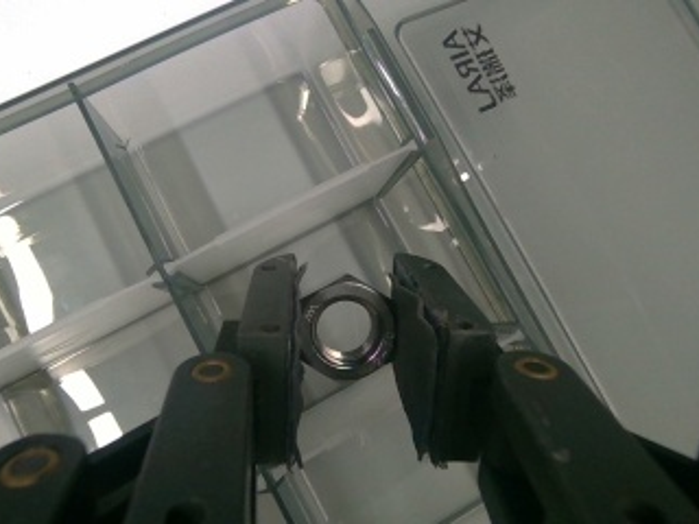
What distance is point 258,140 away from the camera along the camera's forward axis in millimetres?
145

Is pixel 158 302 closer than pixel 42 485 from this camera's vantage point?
No

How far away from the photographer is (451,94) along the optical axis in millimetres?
140

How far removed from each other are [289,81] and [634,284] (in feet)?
0.405

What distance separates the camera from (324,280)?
0.143 m

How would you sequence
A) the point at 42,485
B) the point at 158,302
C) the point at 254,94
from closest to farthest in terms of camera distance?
the point at 42,485
the point at 158,302
the point at 254,94

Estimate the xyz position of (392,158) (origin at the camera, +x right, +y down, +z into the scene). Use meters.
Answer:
(0.009, -0.024, 0.109)

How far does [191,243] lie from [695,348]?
0.514 feet

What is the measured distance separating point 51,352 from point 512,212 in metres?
0.133

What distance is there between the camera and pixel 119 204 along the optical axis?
5.35 inches

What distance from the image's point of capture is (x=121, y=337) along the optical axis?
0.131 meters

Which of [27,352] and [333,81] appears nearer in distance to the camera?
[27,352]

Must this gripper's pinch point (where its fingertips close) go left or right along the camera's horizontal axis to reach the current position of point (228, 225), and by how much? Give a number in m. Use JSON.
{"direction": "left", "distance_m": 0.034}

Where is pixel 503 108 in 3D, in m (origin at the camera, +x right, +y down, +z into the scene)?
(0.045, -0.046, 0.146)

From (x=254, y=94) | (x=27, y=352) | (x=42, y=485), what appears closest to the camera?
(x=42, y=485)

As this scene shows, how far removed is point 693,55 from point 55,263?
0.214m

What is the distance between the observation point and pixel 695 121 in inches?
6.52

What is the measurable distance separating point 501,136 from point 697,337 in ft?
0.285

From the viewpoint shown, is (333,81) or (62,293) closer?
(62,293)

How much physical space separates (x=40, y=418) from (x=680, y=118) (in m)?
0.218

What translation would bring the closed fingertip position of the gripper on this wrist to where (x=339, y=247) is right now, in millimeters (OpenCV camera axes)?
(-1, -11, 32)

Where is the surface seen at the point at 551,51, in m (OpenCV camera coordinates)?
(0.063, -0.066, 0.155)

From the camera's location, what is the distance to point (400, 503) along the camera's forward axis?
0.140m

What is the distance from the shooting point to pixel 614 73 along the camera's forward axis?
0.161 metres

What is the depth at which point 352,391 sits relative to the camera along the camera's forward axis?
141 millimetres

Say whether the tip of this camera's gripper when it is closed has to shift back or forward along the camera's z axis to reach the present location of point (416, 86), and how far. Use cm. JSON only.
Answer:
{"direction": "forward", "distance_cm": 2.4}

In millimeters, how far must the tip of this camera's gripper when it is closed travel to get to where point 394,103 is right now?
47
